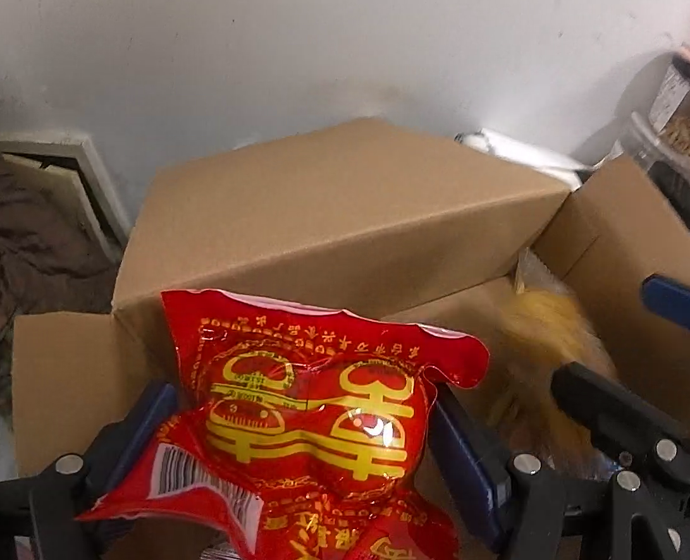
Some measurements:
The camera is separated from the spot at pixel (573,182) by 29.9 centimeters.
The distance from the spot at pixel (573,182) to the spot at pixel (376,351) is 29.9 centimeters.
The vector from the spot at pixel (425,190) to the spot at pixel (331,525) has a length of 14.9 centimeters.
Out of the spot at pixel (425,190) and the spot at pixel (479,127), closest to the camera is the spot at pixel (425,190).
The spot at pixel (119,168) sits 52.2 centimeters from the camera.
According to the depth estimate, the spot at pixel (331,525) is 7.6 centimeters from the camera.
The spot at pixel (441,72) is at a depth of 31.6 centimeters.
